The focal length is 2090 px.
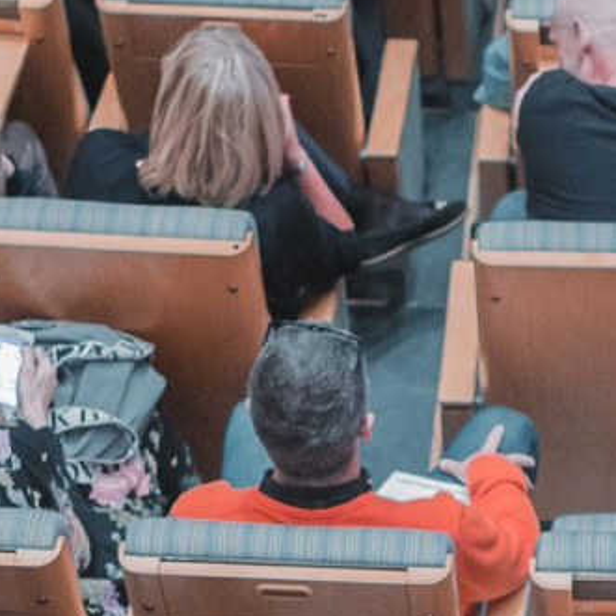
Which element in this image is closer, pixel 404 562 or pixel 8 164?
pixel 404 562

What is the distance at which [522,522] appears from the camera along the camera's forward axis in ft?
10.1

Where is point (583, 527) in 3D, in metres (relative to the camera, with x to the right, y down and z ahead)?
(0.42, 0.34, 3.20)

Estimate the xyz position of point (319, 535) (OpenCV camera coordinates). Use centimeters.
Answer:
(1, 30, 271)

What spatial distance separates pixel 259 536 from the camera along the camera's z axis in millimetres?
2709

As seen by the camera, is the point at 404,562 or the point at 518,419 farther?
the point at 518,419

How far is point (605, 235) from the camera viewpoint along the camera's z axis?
10.4 feet

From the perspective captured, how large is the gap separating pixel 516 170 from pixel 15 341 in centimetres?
123

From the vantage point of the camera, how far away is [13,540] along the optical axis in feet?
9.06

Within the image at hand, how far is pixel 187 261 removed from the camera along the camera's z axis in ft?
10.8

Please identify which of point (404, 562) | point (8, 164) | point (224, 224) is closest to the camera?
point (404, 562)

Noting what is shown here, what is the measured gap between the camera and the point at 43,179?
4.08m

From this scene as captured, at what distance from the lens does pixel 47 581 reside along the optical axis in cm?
281

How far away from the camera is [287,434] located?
9.55 feet

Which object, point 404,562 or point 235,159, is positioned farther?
point 235,159

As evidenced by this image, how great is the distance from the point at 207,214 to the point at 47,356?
35cm

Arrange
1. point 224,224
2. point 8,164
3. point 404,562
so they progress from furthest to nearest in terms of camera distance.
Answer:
point 8,164, point 224,224, point 404,562

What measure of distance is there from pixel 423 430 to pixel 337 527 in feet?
4.70

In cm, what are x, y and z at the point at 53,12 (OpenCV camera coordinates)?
(-48, -56, 400)

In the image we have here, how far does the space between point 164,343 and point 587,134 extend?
81 centimetres

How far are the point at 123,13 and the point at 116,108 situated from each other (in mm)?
312

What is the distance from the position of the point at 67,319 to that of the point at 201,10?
0.72m

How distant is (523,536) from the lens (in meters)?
3.07
